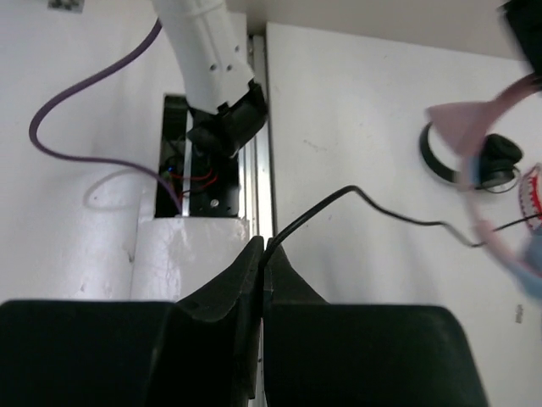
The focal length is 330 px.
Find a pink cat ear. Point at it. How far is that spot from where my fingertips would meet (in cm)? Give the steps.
Where the fingertips would meet: at (265, 244), depth ≈ 14.9 cm
Pink cat ear: at (452, 119), depth ≈ 26.6 cm
Forward = object depth - fingertip depth = 26.6 - 14.9 = 11.7 cm
Right of the fingertips ≈ 14.6 cm
Down from the fingertips ≈ -8.5 cm
Straight-line distance = √(forward² + right² + down²) = √(11.7² + 14.6² + (-8.5)²) = 20.5 cm
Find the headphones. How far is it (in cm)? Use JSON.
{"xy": [501, 153], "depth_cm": 56.0}
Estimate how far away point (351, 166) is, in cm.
54.7
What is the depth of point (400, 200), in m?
0.54
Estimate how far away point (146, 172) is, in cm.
46.8
